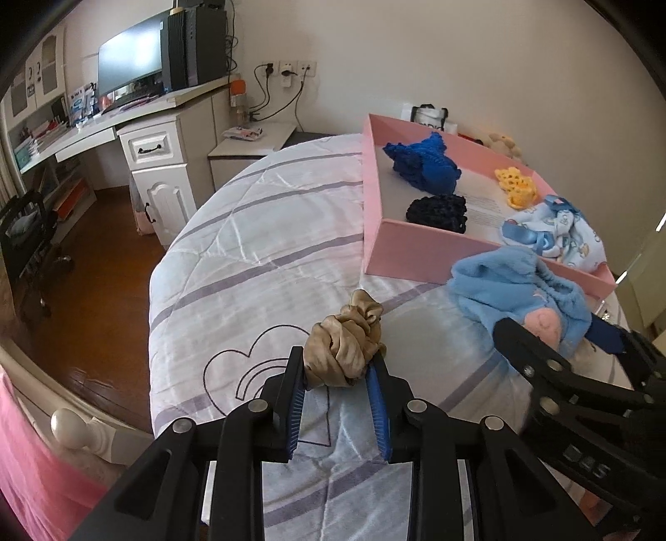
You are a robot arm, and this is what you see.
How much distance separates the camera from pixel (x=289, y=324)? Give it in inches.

6.6 inches.

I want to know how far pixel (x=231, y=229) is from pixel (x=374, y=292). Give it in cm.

13.7 centimeters.

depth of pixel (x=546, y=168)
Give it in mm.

1139 millimeters.

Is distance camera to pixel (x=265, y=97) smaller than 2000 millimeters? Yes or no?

Yes.

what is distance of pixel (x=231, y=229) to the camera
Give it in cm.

21.6 centimeters.

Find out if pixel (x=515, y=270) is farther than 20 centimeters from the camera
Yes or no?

No.

